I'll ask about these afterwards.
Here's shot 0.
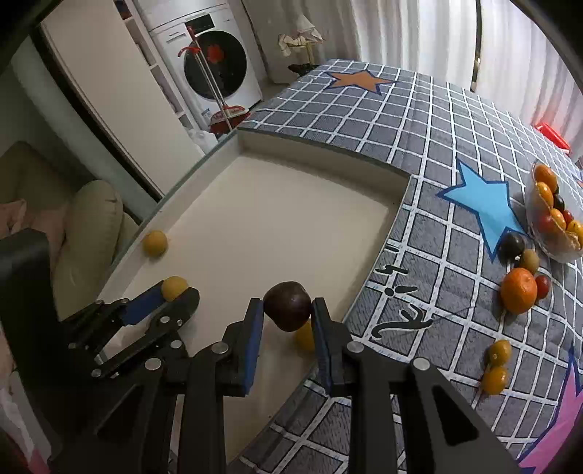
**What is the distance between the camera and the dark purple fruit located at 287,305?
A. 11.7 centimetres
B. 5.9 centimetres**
A.

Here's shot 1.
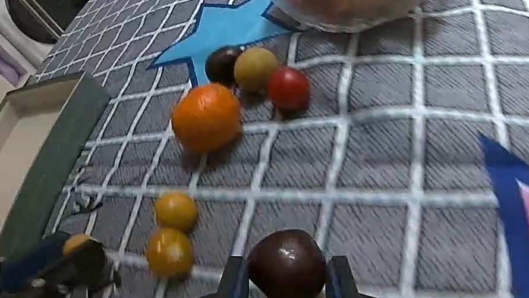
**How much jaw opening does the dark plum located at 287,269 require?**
2.7 centimetres.

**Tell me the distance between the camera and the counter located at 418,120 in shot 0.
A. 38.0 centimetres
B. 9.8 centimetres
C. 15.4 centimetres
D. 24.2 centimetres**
D.

